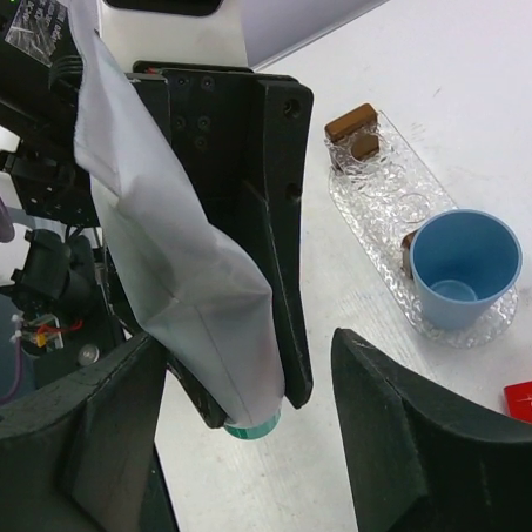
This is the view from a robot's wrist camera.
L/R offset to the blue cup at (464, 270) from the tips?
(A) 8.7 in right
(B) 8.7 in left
(A)
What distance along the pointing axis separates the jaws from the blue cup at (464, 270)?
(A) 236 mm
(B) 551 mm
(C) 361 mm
(A)
